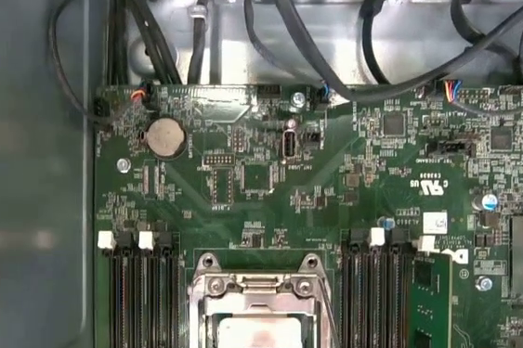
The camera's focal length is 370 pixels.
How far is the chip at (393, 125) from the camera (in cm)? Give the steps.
Physical size ≈ 1.3 cm
Endpoints: (393, 112), (393, 135)
Size in pixels = 135 − 112 = 23 px
Distance from the camera = focal length × physical size ÷ size in pixels = 370 × 1.3 ÷ 23 = 20.9 cm
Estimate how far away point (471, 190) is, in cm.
19.7
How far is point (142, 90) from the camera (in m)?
0.18
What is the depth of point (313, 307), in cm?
19.3
